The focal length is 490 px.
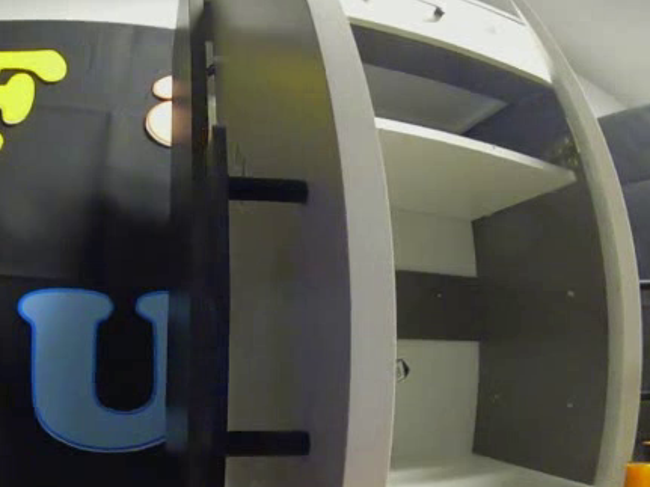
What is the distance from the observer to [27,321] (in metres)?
0.672

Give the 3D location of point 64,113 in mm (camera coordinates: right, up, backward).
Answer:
(-467, 313, -812)

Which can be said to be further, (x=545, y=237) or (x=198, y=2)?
(x=545, y=237)

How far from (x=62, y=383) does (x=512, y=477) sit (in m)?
0.731

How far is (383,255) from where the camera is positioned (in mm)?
148

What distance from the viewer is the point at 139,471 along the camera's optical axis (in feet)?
2.254

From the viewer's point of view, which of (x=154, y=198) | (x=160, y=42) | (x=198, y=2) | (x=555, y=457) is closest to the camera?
(x=198, y=2)

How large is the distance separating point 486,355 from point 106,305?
2.176 feet

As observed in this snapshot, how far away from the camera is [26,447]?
607mm

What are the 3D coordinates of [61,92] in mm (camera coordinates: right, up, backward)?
(-480, 372, -823)

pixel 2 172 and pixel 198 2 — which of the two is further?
pixel 2 172

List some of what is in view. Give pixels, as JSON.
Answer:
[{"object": "closed drawer", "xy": [436, 15]}]

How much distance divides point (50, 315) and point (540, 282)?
79.2 cm

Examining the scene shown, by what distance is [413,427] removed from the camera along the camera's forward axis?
722mm

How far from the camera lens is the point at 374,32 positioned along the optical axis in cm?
57.9

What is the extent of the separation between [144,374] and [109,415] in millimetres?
101

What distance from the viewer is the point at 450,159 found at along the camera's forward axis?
2.009ft

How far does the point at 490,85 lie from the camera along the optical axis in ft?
2.269
